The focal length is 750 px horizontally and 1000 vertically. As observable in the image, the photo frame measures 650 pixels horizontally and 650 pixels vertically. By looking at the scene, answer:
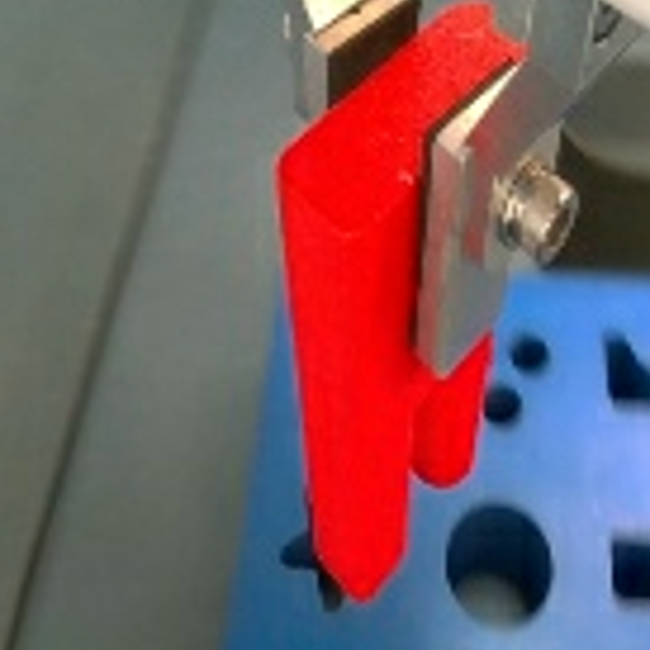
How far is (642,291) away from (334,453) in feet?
0.83

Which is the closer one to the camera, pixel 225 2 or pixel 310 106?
pixel 310 106

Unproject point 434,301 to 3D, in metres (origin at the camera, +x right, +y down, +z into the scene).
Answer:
(0.019, -0.003, 0.126)

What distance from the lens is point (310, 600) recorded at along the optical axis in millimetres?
290

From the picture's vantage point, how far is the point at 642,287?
1.158ft

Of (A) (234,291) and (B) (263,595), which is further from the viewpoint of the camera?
(A) (234,291)

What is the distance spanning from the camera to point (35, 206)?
1.366ft

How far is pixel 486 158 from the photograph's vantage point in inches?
4.42

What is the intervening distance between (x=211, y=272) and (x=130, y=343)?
0.187ft

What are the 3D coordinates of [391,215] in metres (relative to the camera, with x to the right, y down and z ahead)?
(0.010, -0.012, 0.117)

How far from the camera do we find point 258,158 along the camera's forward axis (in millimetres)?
496

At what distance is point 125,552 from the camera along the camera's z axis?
36.2cm

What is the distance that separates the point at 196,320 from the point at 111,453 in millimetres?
77

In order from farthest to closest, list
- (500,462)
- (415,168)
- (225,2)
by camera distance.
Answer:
(225,2) → (500,462) → (415,168)

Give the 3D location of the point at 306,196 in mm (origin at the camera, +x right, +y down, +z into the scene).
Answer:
(-3, -15, 119)

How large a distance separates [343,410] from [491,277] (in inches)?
1.30

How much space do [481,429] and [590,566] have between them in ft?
0.21

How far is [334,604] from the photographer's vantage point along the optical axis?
33.2 cm

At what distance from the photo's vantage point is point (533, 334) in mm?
345

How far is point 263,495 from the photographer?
31.6 cm

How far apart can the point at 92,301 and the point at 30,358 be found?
49 millimetres

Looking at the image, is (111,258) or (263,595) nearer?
(263,595)

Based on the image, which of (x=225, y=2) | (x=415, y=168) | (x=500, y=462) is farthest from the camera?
(x=225, y=2)
